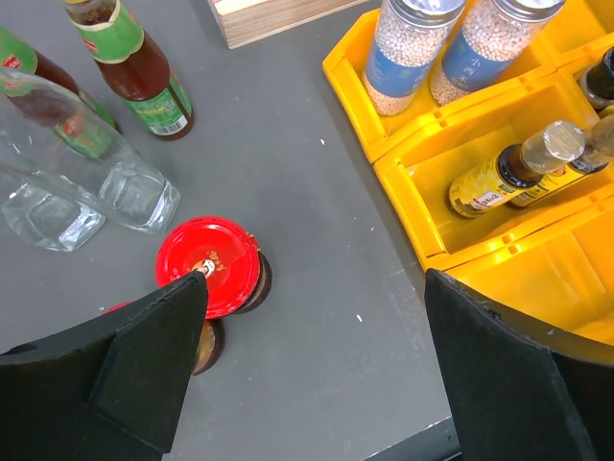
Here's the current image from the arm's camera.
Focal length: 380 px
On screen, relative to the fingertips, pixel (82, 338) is lower.
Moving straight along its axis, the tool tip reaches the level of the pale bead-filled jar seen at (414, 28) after 211 millimetres.
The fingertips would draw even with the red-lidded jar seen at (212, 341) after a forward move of 49 millimetres.
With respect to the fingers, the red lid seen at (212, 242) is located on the left.
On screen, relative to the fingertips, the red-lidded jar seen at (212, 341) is lower.
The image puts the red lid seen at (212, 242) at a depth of 240 millimetres.
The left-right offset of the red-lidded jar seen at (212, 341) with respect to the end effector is 85 millimetres left.
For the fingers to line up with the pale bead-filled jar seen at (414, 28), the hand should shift 73 millimetres right.
